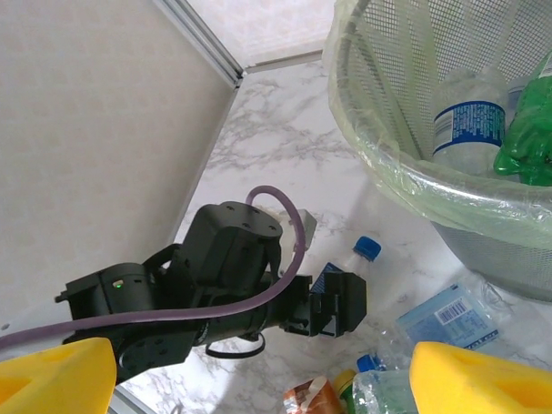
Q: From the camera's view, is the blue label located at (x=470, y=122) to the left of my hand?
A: No.
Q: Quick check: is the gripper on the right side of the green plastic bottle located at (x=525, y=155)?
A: No.
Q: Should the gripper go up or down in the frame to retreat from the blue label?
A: down
